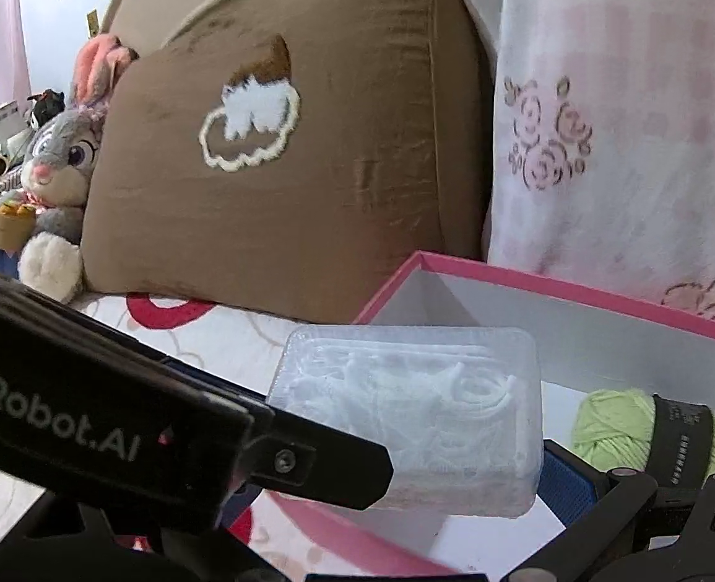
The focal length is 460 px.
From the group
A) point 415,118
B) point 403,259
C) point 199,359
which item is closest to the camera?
point 415,118

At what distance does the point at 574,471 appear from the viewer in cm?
9.6

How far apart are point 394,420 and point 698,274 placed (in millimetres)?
241

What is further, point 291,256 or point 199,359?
point 199,359

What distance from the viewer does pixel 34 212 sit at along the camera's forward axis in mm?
629

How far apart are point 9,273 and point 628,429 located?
2.982ft

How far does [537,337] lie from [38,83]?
71.36 inches

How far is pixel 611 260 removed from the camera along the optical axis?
0.896 ft

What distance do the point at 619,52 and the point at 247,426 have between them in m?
0.27

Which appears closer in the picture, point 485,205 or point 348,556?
point 348,556

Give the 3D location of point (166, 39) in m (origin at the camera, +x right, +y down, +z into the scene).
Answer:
(-0.304, -0.400, 0.604)

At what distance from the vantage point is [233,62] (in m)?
0.42

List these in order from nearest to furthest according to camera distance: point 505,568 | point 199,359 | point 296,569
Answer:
point 505,568 < point 296,569 < point 199,359

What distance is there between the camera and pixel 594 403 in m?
0.27

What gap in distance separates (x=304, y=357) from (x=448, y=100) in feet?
0.81

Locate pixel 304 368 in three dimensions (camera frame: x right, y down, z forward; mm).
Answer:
(-17, 25, 148)

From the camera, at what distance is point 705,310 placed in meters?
0.24

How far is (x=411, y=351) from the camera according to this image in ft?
0.47

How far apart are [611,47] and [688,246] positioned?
0.13 m

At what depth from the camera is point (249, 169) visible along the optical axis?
412mm

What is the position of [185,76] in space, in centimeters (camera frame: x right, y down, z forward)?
(-20.7, -25.9, 48.3)

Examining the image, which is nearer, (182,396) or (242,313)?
(182,396)

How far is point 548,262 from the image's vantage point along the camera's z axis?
1.001 ft
